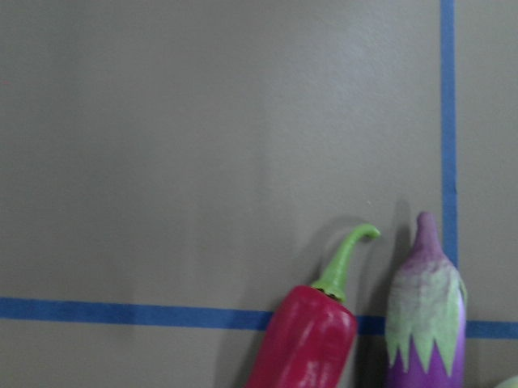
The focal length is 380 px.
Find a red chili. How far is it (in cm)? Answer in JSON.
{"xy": [308, 339], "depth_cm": 17.1}
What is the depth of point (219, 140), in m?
0.207
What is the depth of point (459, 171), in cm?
22.9
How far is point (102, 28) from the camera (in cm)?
20.6
